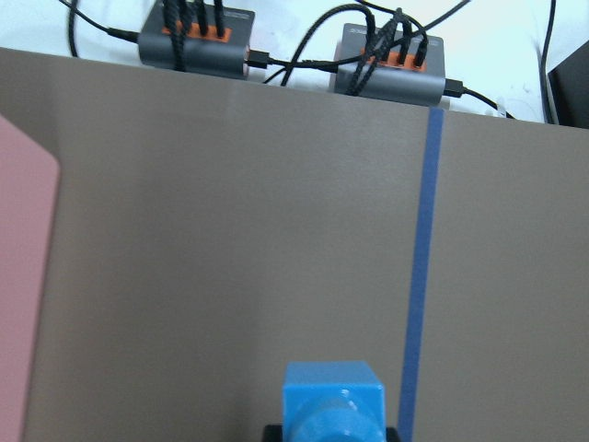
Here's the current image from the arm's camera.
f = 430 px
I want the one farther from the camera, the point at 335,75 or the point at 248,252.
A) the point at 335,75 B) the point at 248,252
A
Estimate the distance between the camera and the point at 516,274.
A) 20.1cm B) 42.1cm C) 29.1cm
C
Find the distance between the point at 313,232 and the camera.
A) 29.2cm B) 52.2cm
A
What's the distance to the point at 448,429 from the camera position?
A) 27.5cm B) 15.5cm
A
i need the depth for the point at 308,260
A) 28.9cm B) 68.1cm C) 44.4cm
A
